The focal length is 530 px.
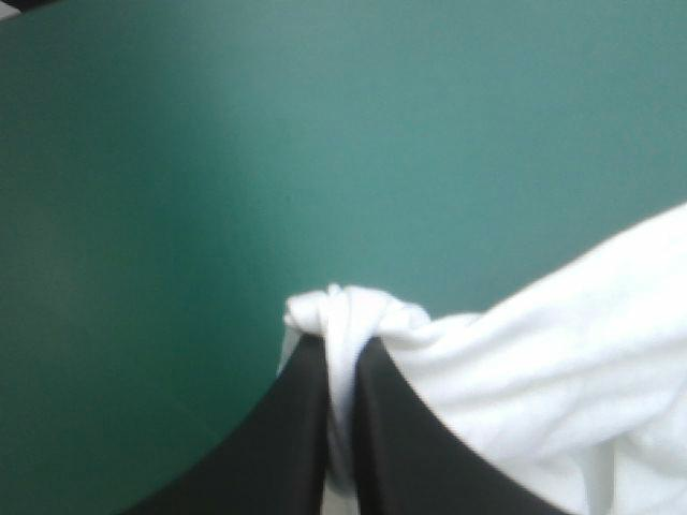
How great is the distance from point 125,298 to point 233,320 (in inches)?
2.09

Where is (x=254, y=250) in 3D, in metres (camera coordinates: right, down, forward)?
(-0.040, 0.009, 0.251)

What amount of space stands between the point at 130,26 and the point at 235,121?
0.299ft

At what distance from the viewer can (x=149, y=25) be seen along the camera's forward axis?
0.301 m

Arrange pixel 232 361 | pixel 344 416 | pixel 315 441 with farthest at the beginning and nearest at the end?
pixel 232 361
pixel 344 416
pixel 315 441

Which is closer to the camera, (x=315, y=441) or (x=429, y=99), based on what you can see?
(x=315, y=441)

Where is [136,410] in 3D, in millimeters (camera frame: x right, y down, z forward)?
(-88, 78, 232)

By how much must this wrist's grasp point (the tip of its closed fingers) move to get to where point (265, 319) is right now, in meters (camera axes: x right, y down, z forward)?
(-0.035, 0.008, 0.120)

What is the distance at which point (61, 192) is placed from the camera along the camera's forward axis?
0.270m

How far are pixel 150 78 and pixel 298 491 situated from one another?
0.271 metres

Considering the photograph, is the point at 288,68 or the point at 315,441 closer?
the point at 315,441

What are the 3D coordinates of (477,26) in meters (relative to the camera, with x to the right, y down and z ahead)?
(0.073, -0.108, 0.282)

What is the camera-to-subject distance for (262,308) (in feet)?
0.792

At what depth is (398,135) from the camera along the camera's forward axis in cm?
26.5

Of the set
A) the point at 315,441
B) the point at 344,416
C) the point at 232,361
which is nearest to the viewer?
the point at 315,441

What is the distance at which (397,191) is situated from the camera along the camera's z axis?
10.03 inches

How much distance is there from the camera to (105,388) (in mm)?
236

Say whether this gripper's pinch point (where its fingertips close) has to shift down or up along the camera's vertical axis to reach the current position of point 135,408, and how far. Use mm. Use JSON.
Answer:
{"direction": "down", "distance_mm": 45}

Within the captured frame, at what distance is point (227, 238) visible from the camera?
10.01 inches

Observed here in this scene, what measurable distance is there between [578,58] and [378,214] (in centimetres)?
13.0

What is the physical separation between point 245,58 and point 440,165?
0.399 feet

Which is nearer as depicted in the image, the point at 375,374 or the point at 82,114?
the point at 375,374

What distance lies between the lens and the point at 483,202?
249mm

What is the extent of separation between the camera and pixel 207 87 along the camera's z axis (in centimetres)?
28.4

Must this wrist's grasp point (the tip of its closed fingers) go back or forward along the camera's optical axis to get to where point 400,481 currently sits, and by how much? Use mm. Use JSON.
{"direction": "back", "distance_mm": 55}

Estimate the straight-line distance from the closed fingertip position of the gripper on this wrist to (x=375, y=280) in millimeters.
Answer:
123
